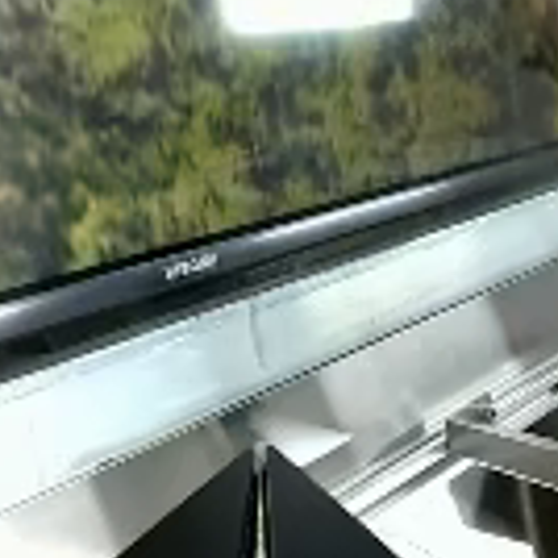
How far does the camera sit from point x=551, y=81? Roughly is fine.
It's about 65 centimetres away.
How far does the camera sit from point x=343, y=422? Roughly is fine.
It's about 45 centimetres away.
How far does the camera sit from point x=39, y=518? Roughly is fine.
It's about 33 centimetres away.
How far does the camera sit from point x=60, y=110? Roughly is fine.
It's about 36 centimetres away.
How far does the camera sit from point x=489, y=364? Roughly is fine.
It's about 54 centimetres away.
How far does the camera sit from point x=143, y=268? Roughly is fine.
It's about 39 centimetres away.
